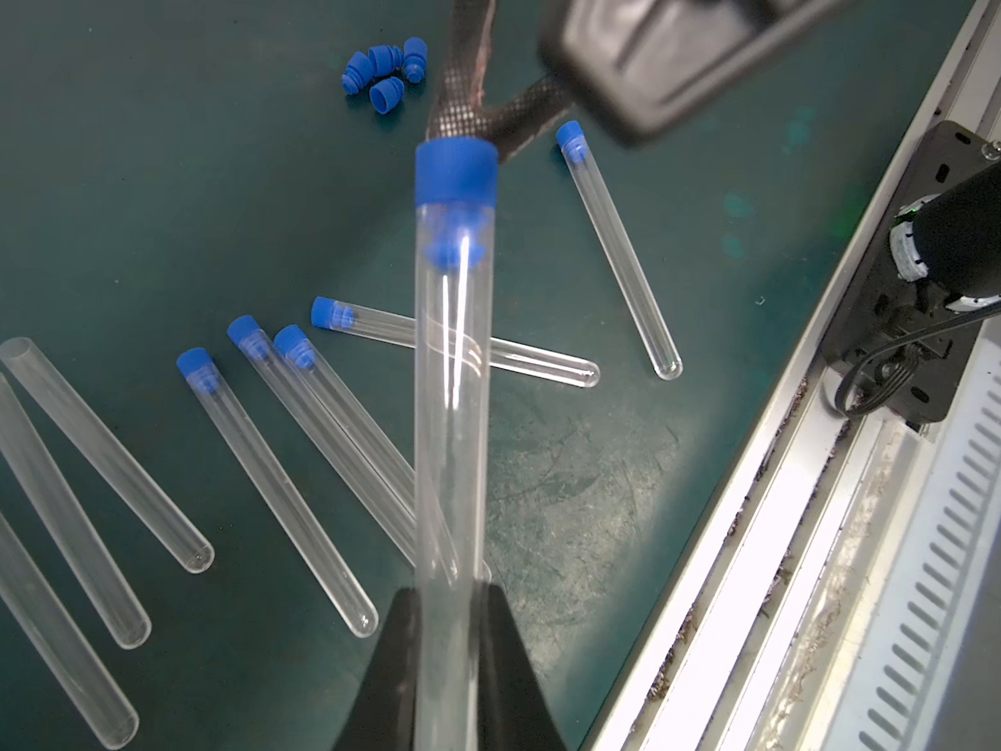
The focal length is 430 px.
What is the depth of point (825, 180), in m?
0.279
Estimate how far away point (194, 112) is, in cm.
26.3
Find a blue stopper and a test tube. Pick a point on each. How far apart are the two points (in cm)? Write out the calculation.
Blue stopper: pixel (291, 342), depth ≈ 22.3 cm
Test tube: pixel (21, 352), depth ≈ 22.2 cm
Gap across the image ≈ 13.9 cm
Depth gap = 22.3 - 22.2 = 0.1 cm
Distance = √(gap across the image² + depth gap²) = √(13.9² + 0.1²) = 13.9 cm
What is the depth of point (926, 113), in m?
0.296
